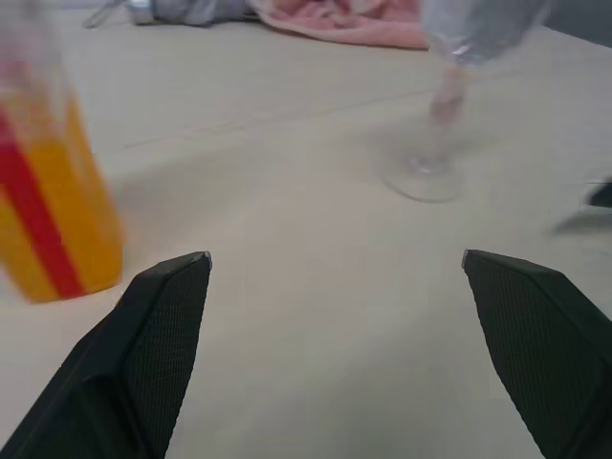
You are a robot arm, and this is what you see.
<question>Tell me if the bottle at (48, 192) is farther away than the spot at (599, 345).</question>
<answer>Yes</answer>
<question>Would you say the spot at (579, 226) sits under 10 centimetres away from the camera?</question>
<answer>No</answer>
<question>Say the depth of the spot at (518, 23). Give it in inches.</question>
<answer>Roughly 7.7 inches</answer>
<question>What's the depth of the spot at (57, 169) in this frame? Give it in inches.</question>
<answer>Roughly 5.6 inches</answer>
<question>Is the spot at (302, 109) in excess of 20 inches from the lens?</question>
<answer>No</answer>
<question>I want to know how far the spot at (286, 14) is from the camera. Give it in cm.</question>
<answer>Roughly 53.8 centimetres</answer>
